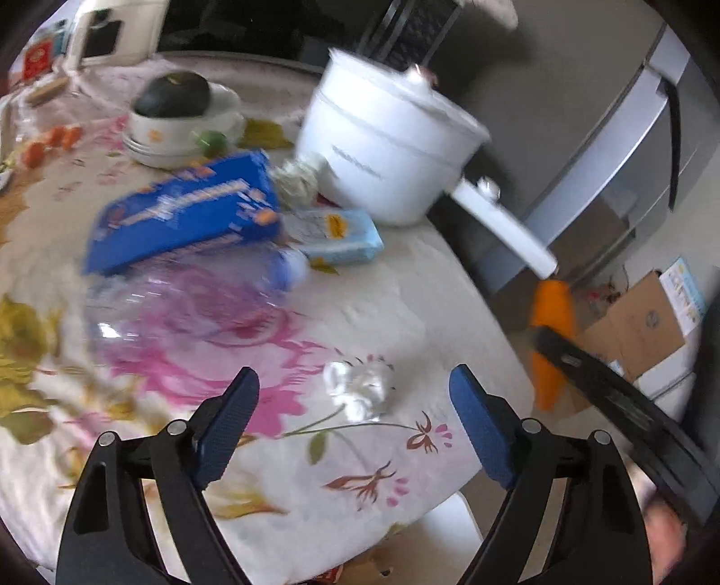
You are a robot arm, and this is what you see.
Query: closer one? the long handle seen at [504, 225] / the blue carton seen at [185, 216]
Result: the blue carton
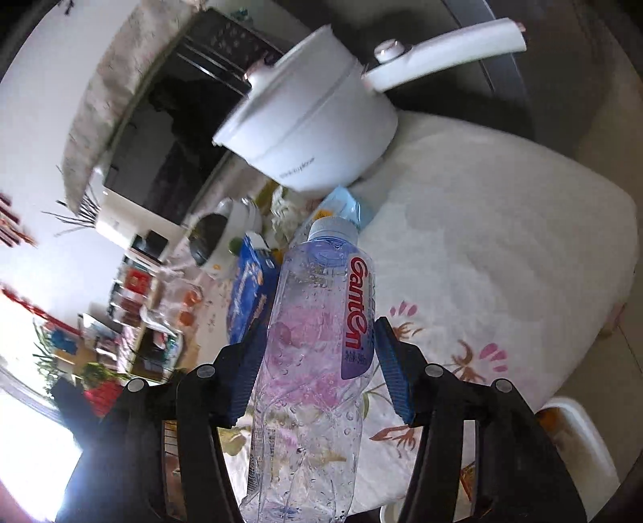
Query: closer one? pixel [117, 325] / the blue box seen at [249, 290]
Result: the blue box seen at [249, 290]
